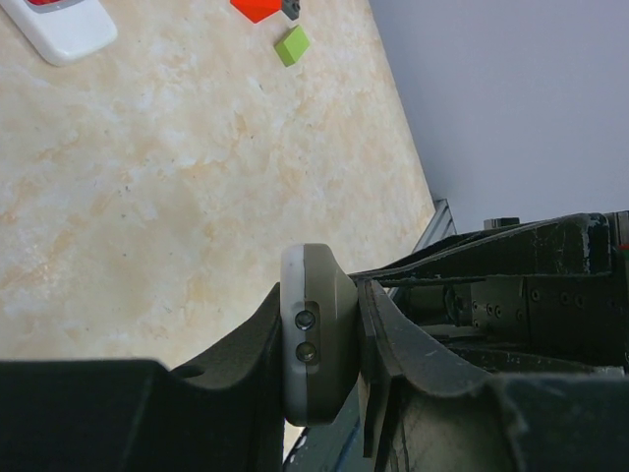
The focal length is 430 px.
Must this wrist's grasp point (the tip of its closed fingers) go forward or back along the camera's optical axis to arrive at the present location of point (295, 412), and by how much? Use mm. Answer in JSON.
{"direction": "back", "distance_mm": 44}

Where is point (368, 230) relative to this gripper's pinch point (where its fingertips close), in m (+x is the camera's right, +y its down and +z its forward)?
(0.066, -0.026, 0.418)

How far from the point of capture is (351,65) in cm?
60.2

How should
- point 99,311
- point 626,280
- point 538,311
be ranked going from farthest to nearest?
point 99,311, point 538,311, point 626,280

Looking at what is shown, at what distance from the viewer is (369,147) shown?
0.609m

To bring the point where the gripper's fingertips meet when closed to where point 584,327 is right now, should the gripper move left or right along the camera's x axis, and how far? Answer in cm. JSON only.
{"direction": "right", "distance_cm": 9.5}

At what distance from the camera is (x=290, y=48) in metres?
0.457

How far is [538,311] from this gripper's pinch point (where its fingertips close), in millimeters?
94

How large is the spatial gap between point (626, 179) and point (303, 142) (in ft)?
1.873

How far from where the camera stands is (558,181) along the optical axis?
734 millimetres

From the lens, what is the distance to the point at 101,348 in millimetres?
262

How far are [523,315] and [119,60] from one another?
0.992 ft

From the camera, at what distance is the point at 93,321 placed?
26.1 centimetres

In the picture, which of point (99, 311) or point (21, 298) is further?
point (99, 311)

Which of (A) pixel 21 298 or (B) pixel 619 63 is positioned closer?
(A) pixel 21 298

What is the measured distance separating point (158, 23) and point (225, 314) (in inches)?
9.26

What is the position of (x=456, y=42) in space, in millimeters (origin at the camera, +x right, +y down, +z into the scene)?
(241, -328, 709)

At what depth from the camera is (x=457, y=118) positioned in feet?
2.512

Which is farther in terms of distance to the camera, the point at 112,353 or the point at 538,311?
the point at 112,353

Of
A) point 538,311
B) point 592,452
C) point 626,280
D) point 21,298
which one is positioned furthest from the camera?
point 21,298

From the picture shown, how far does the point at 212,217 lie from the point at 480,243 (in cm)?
23.4

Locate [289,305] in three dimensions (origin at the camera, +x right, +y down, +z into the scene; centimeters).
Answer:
(-0.6, 1.8, 11.0)

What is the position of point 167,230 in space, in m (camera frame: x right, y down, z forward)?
(-0.107, -0.004, 0.313)

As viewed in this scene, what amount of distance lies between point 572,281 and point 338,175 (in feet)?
1.265

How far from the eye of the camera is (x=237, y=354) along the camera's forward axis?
0.284ft

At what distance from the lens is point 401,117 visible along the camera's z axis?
0.734 meters

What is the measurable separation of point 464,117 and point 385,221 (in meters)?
0.294
